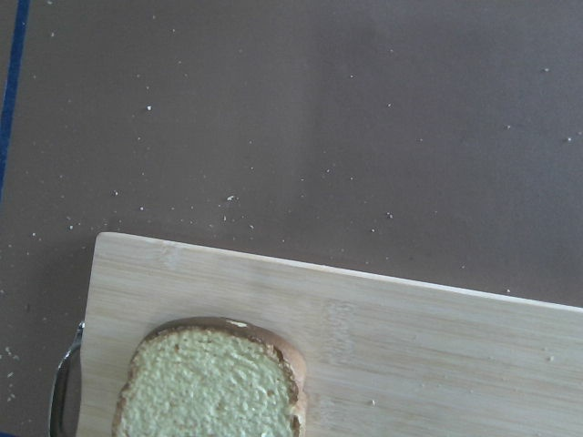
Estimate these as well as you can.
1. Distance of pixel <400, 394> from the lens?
Around 9.6 in
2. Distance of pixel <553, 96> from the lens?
Around 9.7 in
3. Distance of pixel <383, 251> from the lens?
Around 10.3 in
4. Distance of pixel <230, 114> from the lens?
Around 11.0 in
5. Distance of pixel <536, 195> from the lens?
Around 9.8 in
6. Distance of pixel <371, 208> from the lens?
Around 10.4 in
